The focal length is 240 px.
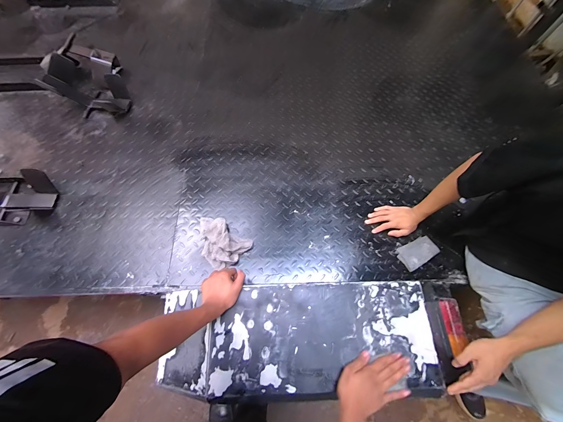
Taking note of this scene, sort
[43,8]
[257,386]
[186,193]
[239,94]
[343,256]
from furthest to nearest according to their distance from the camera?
[43,8]
[239,94]
[186,193]
[343,256]
[257,386]

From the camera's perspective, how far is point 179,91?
1025 mm

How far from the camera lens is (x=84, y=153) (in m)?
0.902

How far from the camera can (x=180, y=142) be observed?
3.050ft

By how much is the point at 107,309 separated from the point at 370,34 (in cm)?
191.3

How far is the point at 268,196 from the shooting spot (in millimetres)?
841

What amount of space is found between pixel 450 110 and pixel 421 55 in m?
0.345

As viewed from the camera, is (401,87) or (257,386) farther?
(401,87)

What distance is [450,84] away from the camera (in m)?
1.065

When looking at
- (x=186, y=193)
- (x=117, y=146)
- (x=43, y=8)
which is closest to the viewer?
(x=186, y=193)

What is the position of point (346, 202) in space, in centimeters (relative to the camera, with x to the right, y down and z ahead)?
(22.6, -3.1, 82.9)

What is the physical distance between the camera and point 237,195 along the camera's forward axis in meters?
0.843

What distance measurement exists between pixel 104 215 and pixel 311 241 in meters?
0.703

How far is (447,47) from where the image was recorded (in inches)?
46.16

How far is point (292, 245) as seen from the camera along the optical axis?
2.539 feet

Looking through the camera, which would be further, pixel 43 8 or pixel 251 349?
pixel 43 8

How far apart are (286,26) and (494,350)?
1.504m

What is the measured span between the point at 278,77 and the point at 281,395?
45.45 inches

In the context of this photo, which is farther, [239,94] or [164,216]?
[239,94]

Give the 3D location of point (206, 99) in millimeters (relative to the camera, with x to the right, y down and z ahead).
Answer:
(-318, -474, 1014)

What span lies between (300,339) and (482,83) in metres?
1.342

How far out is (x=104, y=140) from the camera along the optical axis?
3.057ft

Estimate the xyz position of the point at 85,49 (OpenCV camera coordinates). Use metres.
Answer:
(-0.917, -0.752, 1.110)
